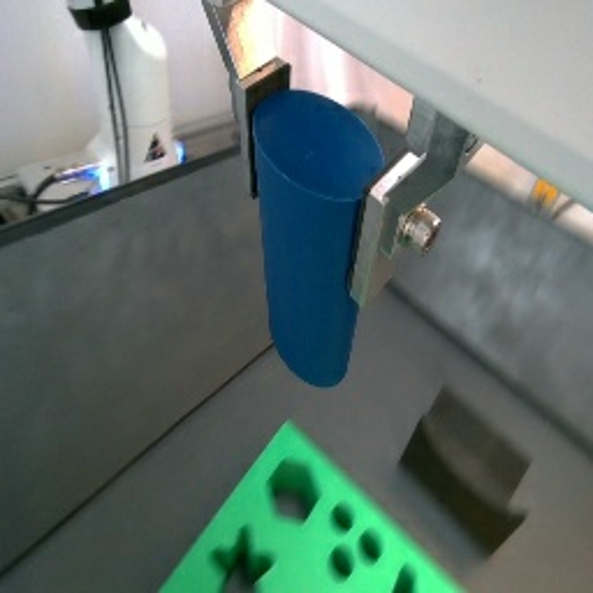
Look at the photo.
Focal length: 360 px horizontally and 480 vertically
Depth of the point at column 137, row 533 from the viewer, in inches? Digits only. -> 14
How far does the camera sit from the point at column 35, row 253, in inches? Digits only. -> 14
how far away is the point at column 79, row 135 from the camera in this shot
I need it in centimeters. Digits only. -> 84
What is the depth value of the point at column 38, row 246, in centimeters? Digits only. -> 36
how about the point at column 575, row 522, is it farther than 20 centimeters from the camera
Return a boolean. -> true
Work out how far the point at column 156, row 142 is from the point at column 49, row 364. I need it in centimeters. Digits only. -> 33
